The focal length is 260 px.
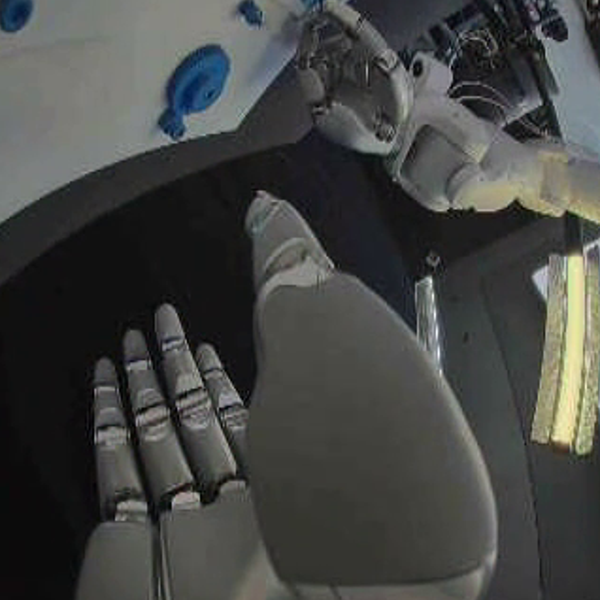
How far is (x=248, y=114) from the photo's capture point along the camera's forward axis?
354 millimetres

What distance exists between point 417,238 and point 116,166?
315.7cm

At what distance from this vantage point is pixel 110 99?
0.131m

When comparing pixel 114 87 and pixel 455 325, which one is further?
pixel 455 325

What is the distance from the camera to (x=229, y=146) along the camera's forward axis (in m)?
0.411

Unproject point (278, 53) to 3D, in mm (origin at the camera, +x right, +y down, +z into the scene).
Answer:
(-22, -233, 250)

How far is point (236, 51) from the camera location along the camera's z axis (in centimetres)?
19.9

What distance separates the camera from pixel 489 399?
1.635m

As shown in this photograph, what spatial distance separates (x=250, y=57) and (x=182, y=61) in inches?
3.59

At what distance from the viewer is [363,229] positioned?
204.9 centimetres

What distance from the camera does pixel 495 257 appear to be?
8.110 feet

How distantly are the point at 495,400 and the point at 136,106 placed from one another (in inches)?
91.08

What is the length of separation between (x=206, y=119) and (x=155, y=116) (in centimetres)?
8.9

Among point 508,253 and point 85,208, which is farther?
point 508,253

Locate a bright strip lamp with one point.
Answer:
(566, 331)

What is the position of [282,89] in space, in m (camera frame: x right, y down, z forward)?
(-0.025, -0.267, 0.356)

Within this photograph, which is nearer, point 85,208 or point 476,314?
point 85,208

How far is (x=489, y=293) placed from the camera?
224.3 centimetres
